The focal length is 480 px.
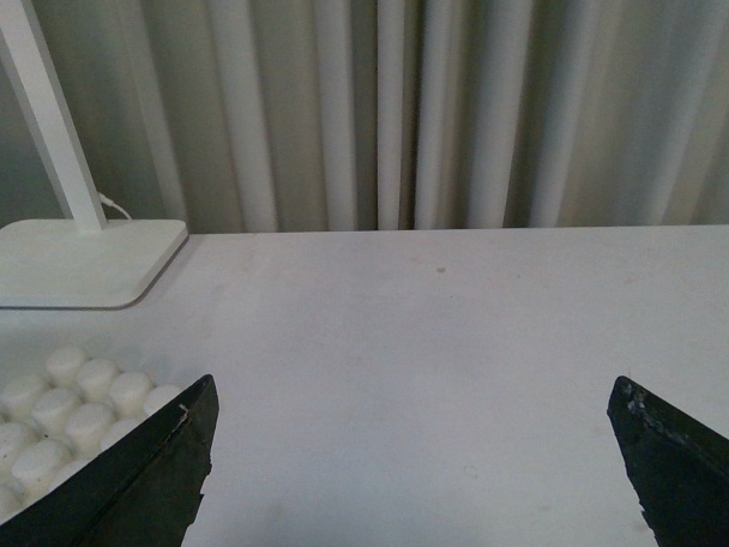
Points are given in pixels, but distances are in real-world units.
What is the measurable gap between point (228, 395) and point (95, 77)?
404 mm

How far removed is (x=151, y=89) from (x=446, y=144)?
1.062 ft

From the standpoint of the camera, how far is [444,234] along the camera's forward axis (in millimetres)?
556

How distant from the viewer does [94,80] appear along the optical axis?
1.710 feet

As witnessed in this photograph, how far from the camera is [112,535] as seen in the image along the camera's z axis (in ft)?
0.220

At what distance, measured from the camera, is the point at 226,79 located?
50.5 centimetres

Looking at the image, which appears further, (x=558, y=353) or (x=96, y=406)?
(x=558, y=353)

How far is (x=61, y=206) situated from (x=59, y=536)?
62.1cm

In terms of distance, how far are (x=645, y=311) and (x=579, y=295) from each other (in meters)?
0.054

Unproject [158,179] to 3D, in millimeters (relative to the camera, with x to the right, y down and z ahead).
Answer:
(-238, -109, 553)

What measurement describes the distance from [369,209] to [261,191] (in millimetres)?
131

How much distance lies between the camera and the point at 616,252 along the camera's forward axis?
503 mm

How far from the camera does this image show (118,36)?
1.625 ft

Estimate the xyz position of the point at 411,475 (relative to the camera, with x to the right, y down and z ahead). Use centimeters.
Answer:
(2.7, 11.6, 27.1)

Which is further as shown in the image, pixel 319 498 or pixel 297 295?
pixel 297 295

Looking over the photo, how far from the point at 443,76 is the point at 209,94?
0.834 ft

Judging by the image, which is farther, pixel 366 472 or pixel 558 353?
pixel 558 353

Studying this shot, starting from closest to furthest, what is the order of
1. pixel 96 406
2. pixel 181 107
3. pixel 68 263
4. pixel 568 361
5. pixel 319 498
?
pixel 319 498 → pixel 96 406 → pixel 568 361 → pixel 68 263 → pixel 181 107

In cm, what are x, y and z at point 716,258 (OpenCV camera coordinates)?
(36.1, -1.5, 48.4)

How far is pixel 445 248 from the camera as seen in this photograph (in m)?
0.522

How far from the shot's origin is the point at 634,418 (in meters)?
0.089

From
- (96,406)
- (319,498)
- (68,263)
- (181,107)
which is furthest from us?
(181,107)

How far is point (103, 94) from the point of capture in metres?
0.528
